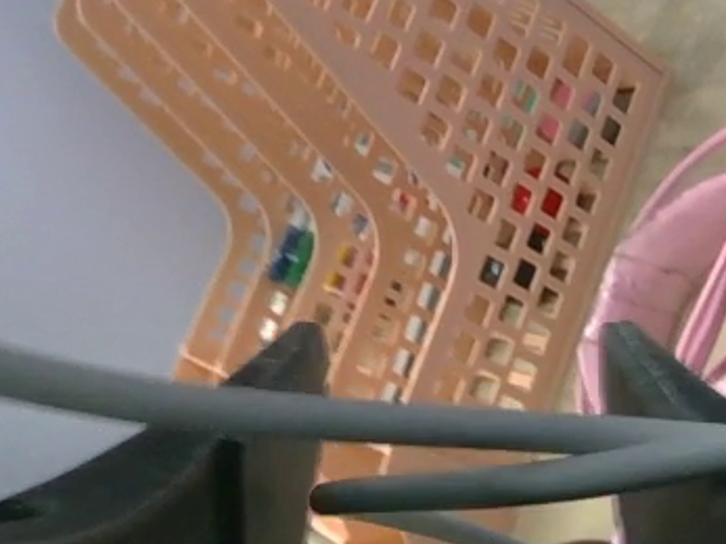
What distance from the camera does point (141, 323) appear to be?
33.95 inches

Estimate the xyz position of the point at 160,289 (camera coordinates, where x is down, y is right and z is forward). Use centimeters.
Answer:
(1.6, -18.2, 86.1)

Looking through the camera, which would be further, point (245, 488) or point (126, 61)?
point (126, 61)

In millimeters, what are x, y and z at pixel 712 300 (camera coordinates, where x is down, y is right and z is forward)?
(10, 125, 313)

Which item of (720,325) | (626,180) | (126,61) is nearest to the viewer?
(720,325)

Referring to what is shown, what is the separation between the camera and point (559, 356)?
19.05 inches

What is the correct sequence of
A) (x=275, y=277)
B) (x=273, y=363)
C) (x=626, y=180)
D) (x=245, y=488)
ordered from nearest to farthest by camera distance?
1. (x=245, y=488)
2. (x=273, y=363)
3. (x=626, y=180)
4. (x=275, y=277)

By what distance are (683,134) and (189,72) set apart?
285 mm

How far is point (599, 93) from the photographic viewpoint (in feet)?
1.600

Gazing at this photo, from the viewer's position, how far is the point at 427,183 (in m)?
0.438

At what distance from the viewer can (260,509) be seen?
0.097 metres

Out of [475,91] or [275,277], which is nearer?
[475,91]

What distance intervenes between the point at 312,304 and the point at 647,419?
50.8 cm

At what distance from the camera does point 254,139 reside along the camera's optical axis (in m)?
0.564

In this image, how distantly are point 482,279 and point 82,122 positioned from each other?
18.29 inches

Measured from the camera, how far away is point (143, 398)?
8.9 cm

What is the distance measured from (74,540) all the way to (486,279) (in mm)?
420

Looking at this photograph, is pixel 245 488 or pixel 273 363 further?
pixel 273 363

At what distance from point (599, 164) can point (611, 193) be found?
20mm

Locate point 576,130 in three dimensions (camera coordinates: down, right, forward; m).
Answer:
(-0.078, 0.118, 0.490)

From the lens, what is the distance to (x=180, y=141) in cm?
69.0

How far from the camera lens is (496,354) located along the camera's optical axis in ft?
1.680

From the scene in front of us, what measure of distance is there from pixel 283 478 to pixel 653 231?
333 mm
